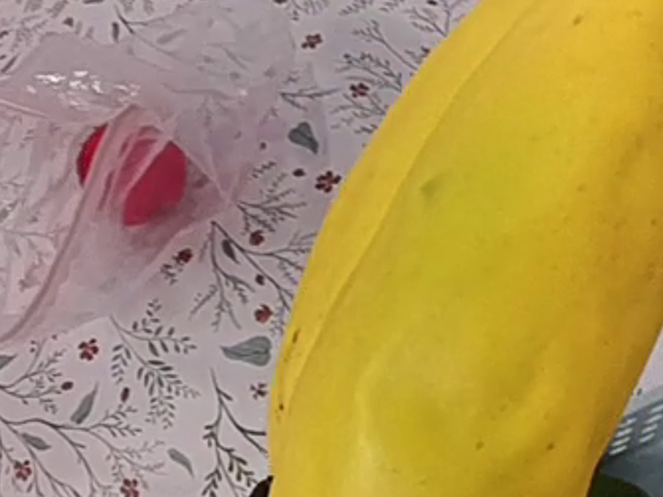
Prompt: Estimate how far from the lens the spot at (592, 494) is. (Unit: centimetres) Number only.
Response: 26.4

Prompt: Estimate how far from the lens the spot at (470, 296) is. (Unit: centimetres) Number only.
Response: 6.1

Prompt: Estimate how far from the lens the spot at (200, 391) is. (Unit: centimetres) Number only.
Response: 40.1

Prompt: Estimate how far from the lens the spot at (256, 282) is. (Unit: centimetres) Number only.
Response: 42.9

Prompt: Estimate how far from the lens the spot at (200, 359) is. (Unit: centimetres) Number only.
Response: 41.2

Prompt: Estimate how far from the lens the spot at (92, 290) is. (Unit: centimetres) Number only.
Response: 43.9

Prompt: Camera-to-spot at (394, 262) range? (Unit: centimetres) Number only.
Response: 6.5

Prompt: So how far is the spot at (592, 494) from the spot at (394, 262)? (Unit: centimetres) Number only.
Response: 24.8

